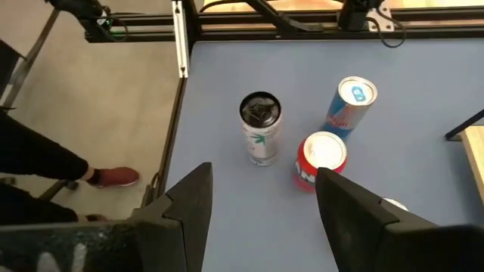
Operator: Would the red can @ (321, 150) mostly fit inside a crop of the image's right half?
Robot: Yes
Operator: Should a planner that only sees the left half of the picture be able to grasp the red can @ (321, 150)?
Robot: No
